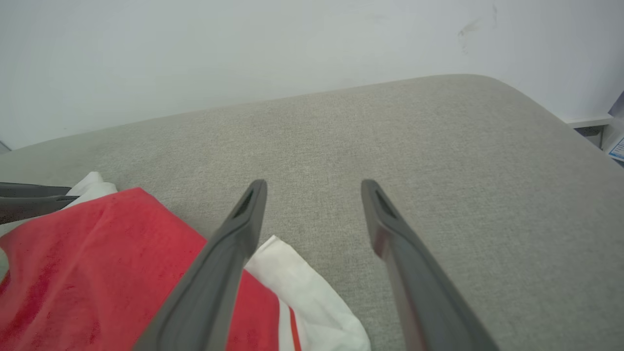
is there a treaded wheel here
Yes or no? no
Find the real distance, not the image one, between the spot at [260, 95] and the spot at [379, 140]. They're about 41.2 cm apart.
